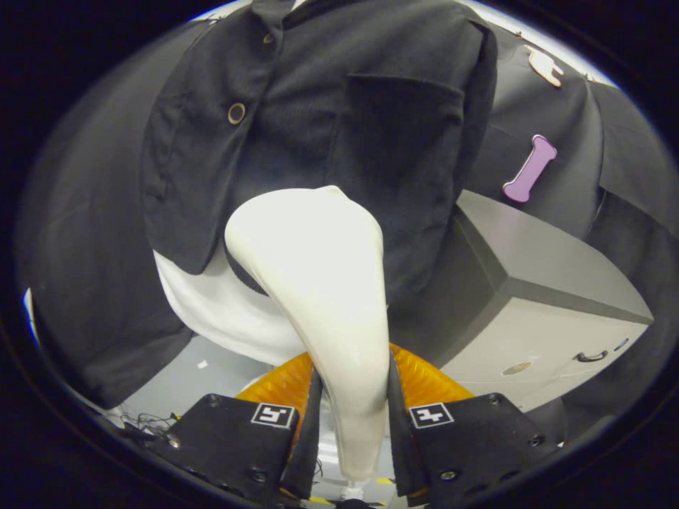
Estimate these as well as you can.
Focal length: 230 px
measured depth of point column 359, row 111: 139mm
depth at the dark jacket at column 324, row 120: 147mm
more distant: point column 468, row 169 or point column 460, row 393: point column 468, row 169
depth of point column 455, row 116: 128mm
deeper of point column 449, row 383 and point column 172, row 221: point column 172, row 221
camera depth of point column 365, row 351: 105mm
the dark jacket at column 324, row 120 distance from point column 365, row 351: 177mm
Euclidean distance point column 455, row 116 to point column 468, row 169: 89mm
